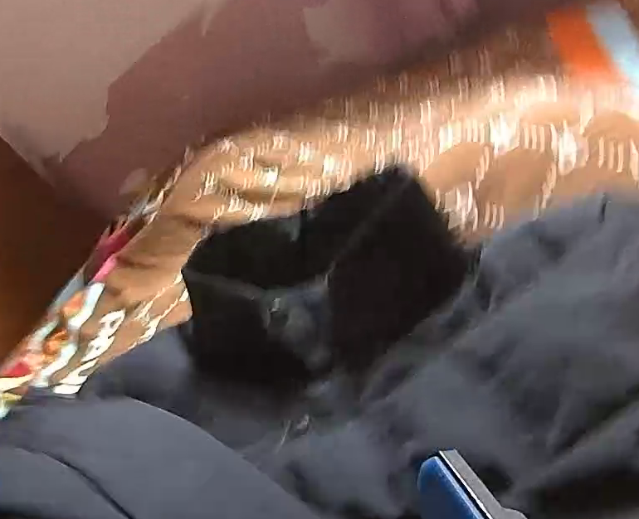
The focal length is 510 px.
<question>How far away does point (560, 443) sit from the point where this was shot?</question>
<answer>19.9 cm</answer>
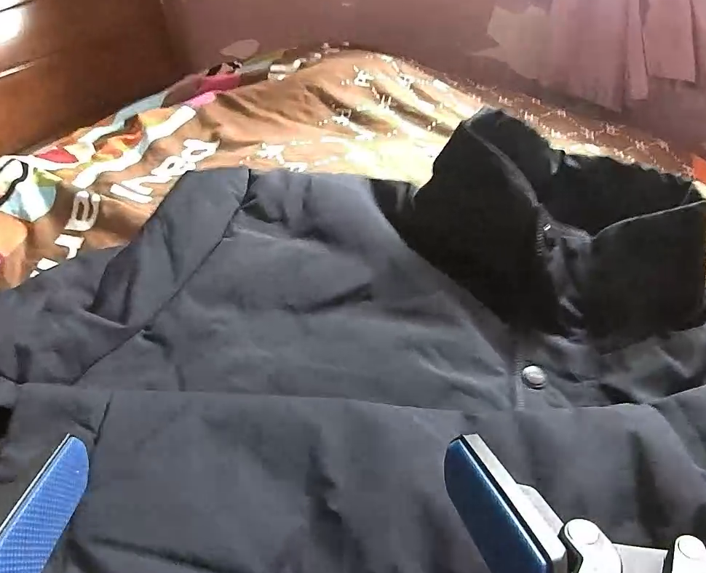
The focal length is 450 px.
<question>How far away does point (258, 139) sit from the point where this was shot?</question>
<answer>54.6 cm</answer>
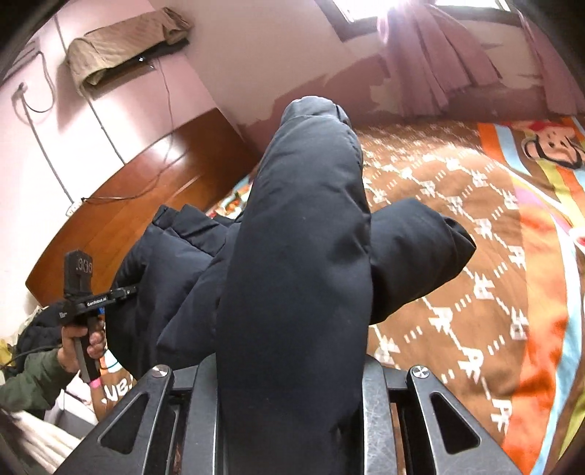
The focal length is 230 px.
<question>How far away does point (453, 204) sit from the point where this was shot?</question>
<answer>28.1 cm</answer>
